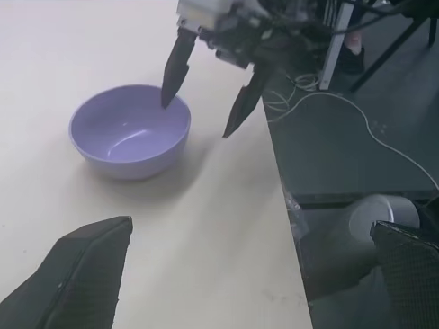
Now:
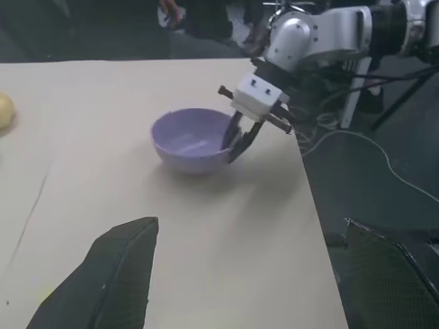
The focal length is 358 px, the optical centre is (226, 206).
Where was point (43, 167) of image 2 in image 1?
out of view
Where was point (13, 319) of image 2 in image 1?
out of view
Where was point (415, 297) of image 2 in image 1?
on the gripper
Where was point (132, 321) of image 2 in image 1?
on the gripper
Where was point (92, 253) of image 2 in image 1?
on the gripper
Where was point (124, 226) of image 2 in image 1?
on the gripper
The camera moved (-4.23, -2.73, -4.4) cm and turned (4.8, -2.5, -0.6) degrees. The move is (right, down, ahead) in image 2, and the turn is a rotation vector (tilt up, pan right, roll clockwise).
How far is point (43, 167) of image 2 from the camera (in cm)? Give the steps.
In image 1: out of view, so can't triangulate
Depth by eye ≈ 51.6 cm
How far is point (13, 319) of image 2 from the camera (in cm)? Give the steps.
In image 1: out of view, so can't triangulate
Depth by eye ≈ 36.1 cm
